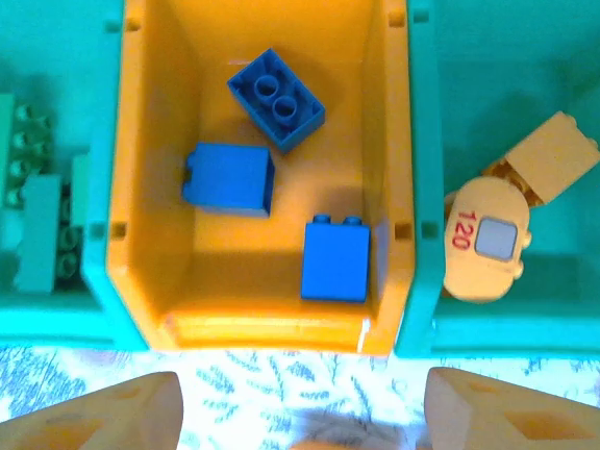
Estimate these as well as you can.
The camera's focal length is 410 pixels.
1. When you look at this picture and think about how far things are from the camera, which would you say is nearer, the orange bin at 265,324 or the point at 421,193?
The point at 421,193 is closest.
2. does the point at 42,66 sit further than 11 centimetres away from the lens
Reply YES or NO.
YES.
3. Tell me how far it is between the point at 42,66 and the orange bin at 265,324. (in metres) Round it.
About 0.21 metres, straight-line.
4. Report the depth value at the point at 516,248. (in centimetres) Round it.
Around 20 centimetres.
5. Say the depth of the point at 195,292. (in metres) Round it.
About 0.23 metres.
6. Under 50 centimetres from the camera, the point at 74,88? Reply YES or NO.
YES.
